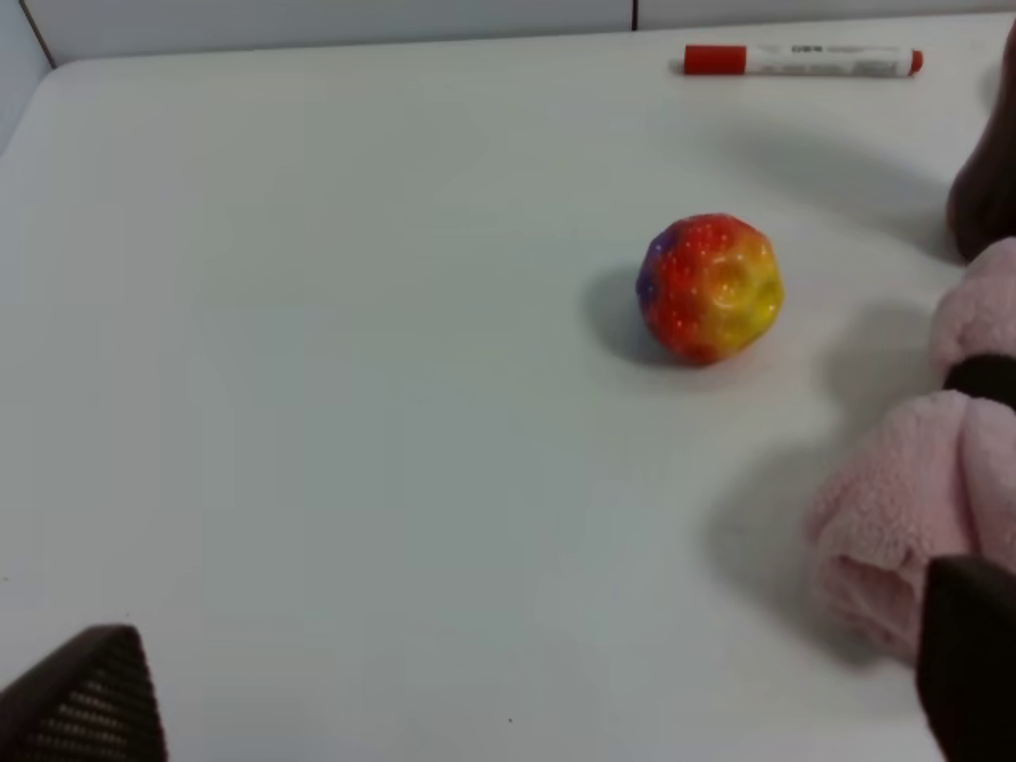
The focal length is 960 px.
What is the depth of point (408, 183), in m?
0.571
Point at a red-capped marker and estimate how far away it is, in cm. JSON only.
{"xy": [802, 61], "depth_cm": 61.3}
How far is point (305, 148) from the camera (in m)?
0.599
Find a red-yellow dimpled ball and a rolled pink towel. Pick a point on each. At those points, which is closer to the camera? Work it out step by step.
Red-yellow dimpled ball: at (710, 289), depth ≈ 42.9 cm
Rolled pink towel: at (913, 515), depth ≈ 34.5 cm
Comparison: 34.5 < 42.9
Closer to the camera: rolled pink towel
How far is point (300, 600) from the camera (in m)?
0.393
